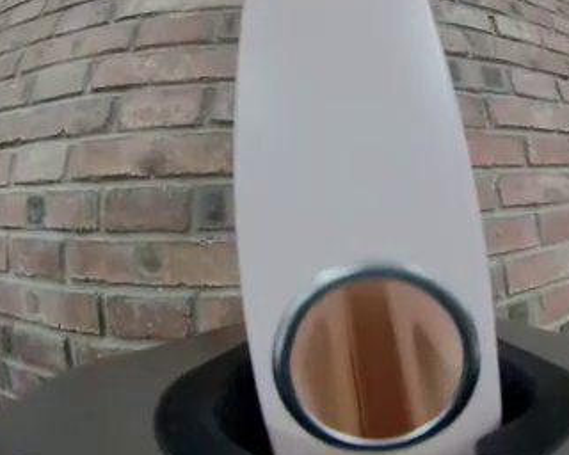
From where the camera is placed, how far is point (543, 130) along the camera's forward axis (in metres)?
0.26

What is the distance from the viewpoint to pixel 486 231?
0.892 ft

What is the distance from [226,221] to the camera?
0.985ft

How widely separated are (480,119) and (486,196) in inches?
4.35

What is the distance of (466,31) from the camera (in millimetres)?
276

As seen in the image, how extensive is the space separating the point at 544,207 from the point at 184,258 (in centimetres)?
47.5

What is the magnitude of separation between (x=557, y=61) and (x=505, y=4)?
153 mm

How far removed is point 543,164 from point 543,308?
0.22 meters

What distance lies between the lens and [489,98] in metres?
0.27

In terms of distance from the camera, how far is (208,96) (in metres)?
0.31

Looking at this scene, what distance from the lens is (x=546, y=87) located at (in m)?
0.26

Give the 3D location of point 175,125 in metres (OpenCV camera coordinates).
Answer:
(-0.133, -0.113, 0.310)

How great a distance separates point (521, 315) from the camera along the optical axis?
0.27 metres

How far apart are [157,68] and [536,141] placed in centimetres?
54.5

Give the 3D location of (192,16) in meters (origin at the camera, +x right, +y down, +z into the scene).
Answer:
(-0.147, -0.275, 0.314)

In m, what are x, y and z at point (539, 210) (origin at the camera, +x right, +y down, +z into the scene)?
(0.350, -0.009, 0.264)

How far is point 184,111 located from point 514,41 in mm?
527

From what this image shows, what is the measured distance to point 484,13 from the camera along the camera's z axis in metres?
0.27
